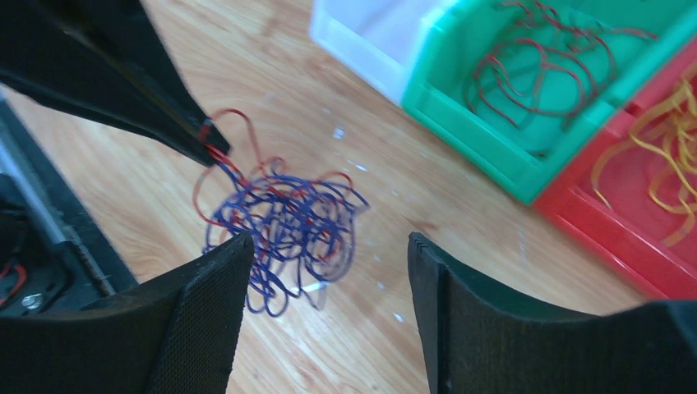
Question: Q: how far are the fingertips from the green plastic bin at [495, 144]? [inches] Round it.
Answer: around 6 in

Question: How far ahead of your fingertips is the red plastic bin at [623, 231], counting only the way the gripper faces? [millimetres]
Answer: around 32 mm

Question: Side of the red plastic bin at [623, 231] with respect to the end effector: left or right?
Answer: right

